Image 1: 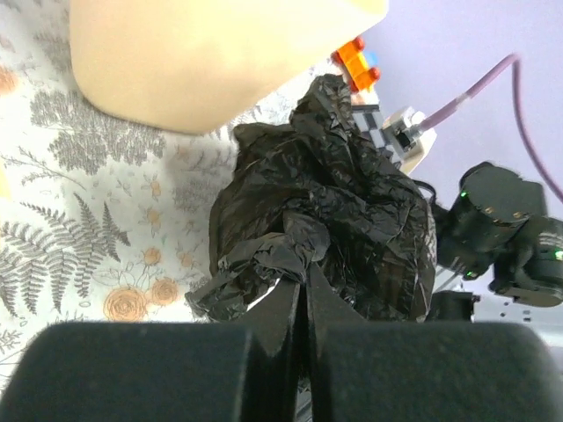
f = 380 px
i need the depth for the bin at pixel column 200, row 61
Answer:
Roughly 33.2 cm.
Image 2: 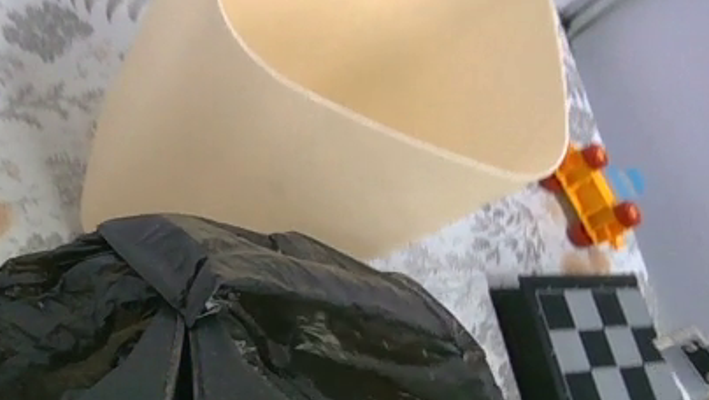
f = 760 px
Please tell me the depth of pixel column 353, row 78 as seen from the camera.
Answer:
Roughly 58.5 cm.
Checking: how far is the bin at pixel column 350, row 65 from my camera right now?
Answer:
Roughly 58.2 cm.
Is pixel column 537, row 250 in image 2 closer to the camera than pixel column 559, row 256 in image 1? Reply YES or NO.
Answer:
NO.
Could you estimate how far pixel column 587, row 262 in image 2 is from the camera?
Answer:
Roughly 82.6 cm.
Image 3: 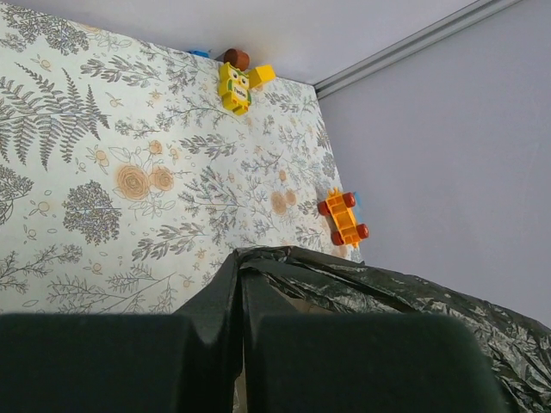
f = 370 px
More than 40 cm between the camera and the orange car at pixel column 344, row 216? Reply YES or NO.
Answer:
YES.
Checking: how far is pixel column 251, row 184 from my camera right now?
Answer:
Roughly 55.4 cm.
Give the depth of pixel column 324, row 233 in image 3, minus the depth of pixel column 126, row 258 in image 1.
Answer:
29.8 cm.
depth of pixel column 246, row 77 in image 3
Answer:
Roughly 58.2 cm.
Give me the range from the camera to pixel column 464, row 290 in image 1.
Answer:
Roughly 54.0 cm.
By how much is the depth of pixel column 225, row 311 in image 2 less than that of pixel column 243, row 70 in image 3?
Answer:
43.9 cm.
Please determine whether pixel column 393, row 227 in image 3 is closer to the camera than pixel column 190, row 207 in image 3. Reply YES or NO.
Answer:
NO.
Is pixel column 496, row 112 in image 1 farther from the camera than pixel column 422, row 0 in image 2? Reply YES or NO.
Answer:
YES.
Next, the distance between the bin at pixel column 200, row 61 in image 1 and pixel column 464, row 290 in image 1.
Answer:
Roughly 47.1 cm.
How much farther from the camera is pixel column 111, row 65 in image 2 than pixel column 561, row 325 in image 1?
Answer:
13.2 cm.
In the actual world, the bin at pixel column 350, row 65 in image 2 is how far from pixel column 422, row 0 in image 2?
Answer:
Roughly 8.2 cm.
